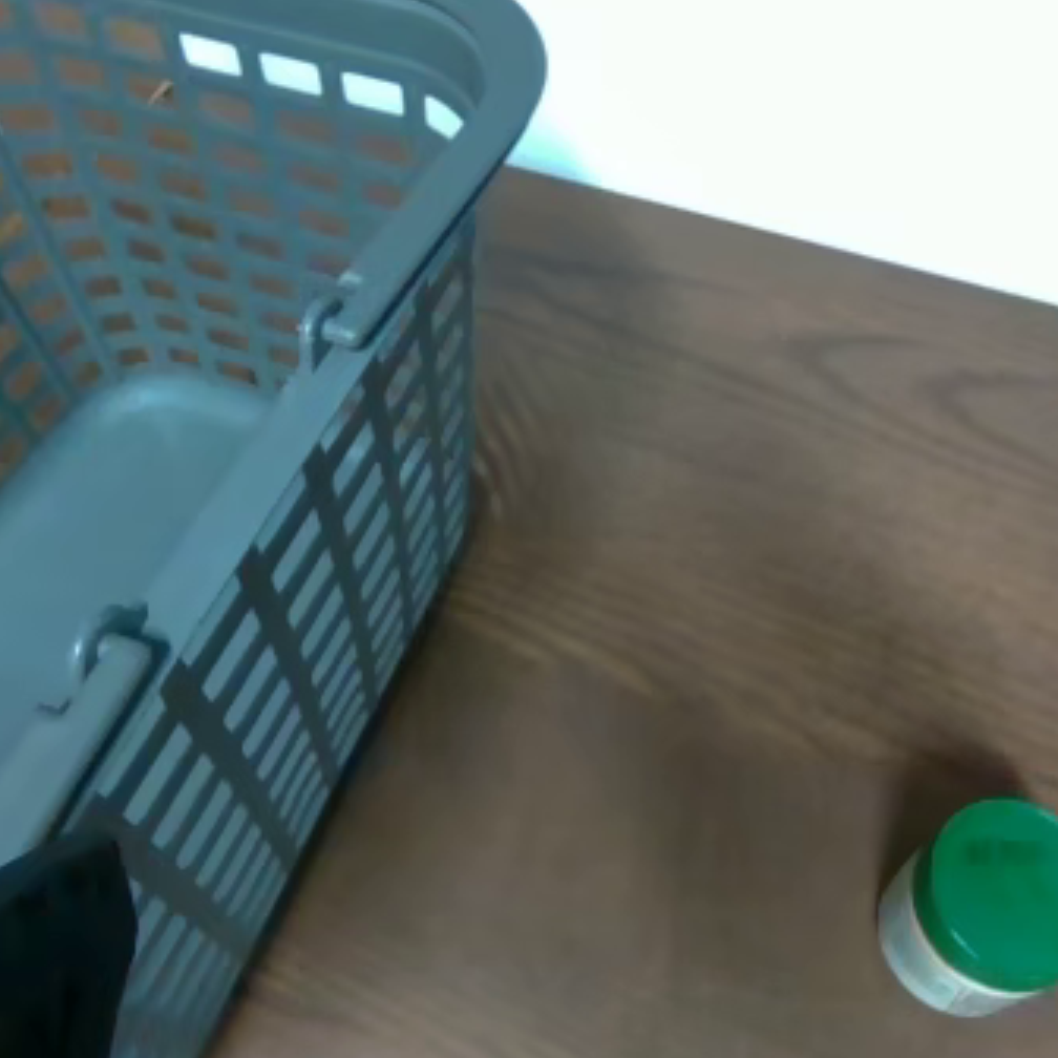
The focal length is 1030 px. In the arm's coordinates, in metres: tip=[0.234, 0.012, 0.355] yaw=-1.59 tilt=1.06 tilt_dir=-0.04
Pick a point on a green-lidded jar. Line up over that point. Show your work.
Green-lidded jar: pixel (990, 902)
Spot straight below the gripper: below the picture
Gap right in the picture ~ 0.153 m
Gap up in the picture ~ 0.072 m
Picture right, in the arm's axes = (cos(yaw), sin(yaw)) = (cos(-1.59), sin(-1.59)) = (-0.019, -1.000)
Picture up, in the arm's axes = (-sin(yaw), cos(yaw)) = (1.000, -0.019)
Move = gap right * picture right + gap up * picture up = 0.153 * (-0.019, -1.000) + 0.072 * (1.000, -0.019) = (0.069, -0.154) m
Target = tip + move = (0.234, 0.012) + (0.069, -0.154) = (0.303, -0.142) m
Length of the move = sqrt(0.069**2 + (-0.154)**2) = 0.169 m
Lined up to begin with (within 0.02 m)? 0.169 >= 0.02, so no
